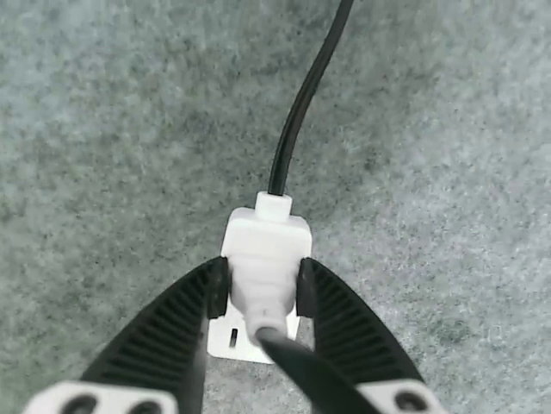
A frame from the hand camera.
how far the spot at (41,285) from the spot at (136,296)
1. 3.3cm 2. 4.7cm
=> 1.
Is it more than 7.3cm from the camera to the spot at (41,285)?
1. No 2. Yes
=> 2.
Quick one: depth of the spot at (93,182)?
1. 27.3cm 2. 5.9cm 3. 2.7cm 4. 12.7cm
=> 4.
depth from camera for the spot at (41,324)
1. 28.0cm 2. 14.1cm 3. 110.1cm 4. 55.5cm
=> 2.
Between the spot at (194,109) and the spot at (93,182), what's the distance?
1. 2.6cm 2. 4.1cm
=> 2.
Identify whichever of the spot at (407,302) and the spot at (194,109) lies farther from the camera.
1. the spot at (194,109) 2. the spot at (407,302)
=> 2.
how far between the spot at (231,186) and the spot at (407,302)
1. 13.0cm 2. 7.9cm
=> 2.
